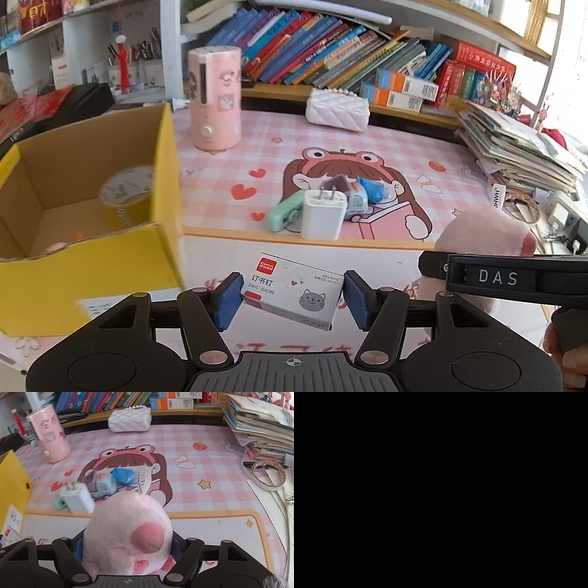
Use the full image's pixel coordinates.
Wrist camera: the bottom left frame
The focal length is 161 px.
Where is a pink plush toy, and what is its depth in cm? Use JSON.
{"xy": [128, 531], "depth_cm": 9.2}
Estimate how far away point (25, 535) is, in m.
0.263
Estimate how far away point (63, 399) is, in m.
0.543
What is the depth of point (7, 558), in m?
0.059
